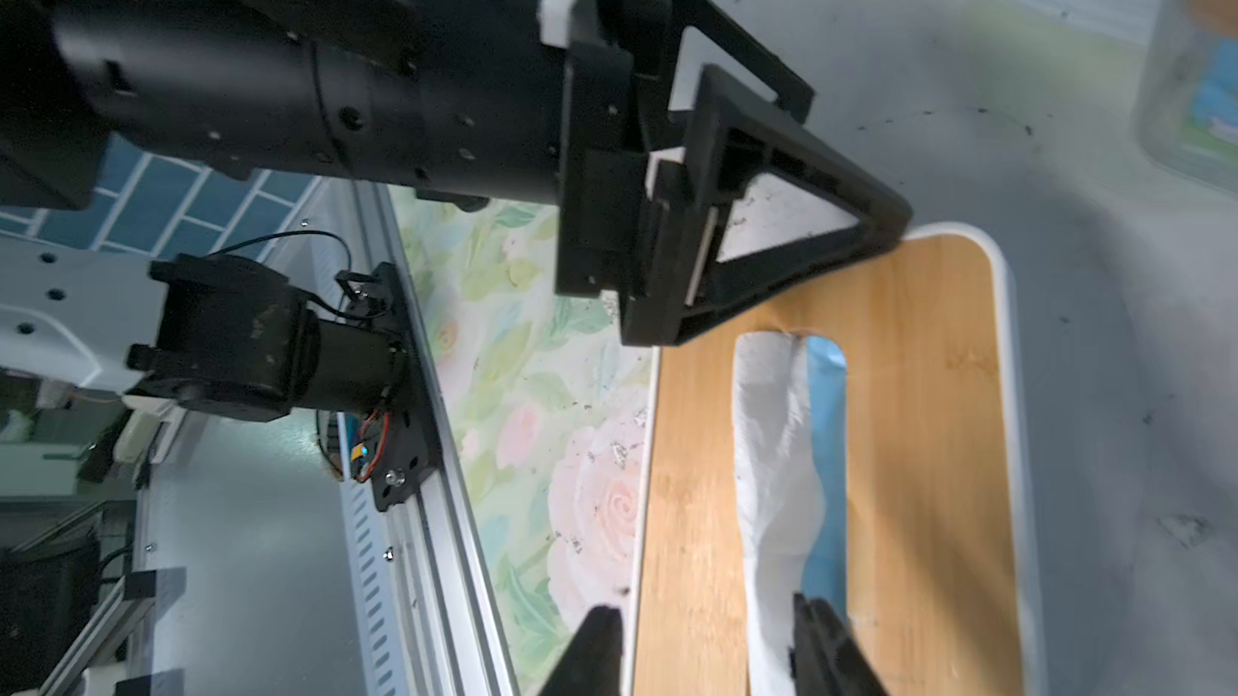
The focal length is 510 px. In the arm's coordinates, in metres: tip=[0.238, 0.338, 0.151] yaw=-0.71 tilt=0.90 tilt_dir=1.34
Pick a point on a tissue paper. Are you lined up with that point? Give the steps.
Tissue paper: at (771, 475)
Where the gripper would land, going straight down: (800, 584)
Offset right in the image ≈ -0.006 m
Offset up in the image ≈ 0.027 m
Image right, in the arm's axes = (cos(yaw), sin(yaw)) = (cos(-0.71), sin(-0.71)) = (0.758, -0.652)
Image up, in the arm's axes = (-sin(yaw), cos(yaw)) = (0.652, 0.758)
Move = offset right × image right + offset up × image up = -0.006 × (0.758, -0.652) + 0.027 × (0.652, 0.758) = (0.013, 0.024) m
Goal = tip + move = (0.238, 0.338) + (0.013, 0.024) = (0.251, 0.362) m
Length of the move = √(0.013² + 0.024²) = 0.027 m
Lined up (within 0.02 m)? 0.027 ≥ 0.02, so no
